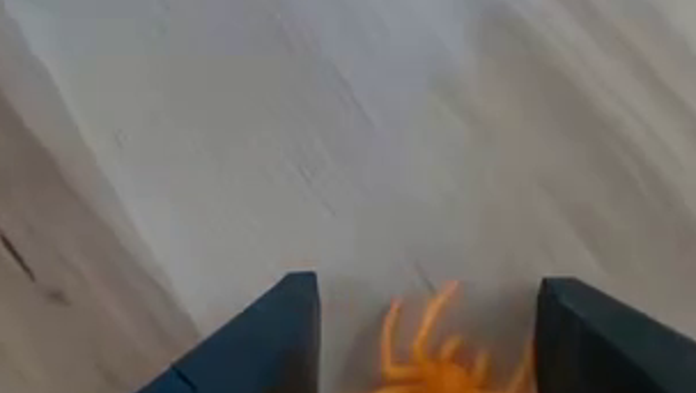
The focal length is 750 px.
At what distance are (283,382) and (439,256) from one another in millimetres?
38

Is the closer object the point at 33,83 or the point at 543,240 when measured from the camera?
the point at 543,240

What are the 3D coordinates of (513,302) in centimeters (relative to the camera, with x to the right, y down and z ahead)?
(2.3, 1.5, 10.5)

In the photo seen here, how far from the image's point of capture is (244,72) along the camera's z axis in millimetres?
117

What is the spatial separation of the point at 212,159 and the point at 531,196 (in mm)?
49

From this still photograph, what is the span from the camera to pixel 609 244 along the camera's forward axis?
10.3cm

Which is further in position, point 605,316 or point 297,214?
point 297,214

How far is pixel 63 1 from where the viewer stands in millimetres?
126

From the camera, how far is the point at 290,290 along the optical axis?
97 millimetres

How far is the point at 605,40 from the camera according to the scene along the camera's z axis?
0.11 metres

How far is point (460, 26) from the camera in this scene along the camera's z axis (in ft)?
0.36

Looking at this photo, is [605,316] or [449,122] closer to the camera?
[605,316]

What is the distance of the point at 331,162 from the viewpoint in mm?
113

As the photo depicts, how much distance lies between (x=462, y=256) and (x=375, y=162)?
0.02 metres

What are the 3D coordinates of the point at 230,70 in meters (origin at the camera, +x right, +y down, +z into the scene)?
(-0.018, -0.020, 0.118)

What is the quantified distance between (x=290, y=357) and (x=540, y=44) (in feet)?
0.19

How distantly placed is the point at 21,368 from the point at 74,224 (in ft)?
0.08

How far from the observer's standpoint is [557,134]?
0.11 m

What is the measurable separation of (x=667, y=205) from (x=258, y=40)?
0.07m

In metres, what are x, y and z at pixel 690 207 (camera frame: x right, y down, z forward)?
(0.047, 0.002, 0.101)

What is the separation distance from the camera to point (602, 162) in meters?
0.10
